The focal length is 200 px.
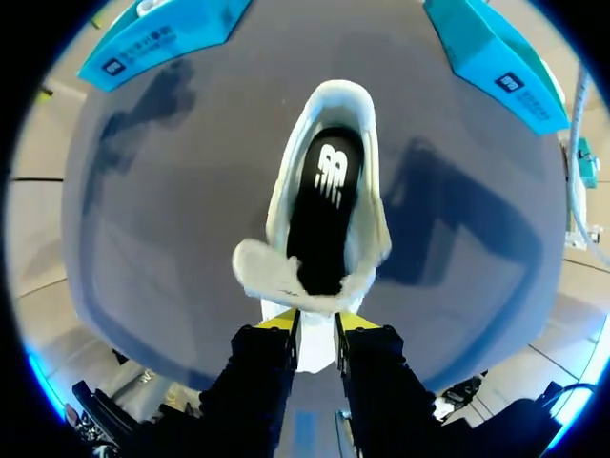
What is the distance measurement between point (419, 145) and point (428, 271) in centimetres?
17.3

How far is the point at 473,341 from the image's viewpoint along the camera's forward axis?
271 millimetres

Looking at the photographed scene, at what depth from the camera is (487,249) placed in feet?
0.82

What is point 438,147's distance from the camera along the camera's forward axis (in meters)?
0.23

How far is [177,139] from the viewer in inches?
8.22

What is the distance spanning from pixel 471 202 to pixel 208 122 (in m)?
0.40

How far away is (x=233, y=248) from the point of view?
0.23 metres

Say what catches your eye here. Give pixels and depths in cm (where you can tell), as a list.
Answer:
- black insole [324,191]: 19.2 cm
- tongue [277,277]

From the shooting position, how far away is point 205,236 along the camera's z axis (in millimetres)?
226

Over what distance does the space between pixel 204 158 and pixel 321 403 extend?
427 mm

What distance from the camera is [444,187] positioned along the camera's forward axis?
23.5 centimetres

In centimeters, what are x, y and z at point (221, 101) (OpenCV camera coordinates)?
(-13.2, -18.2, 20.7)

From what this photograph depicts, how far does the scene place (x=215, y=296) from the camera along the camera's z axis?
0.770 feet

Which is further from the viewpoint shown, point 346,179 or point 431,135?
point 431,135

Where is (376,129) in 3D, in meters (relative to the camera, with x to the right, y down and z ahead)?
(0.074, -0.134, 0.222)

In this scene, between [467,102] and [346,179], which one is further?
[467,102]

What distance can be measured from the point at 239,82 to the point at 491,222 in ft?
1.47
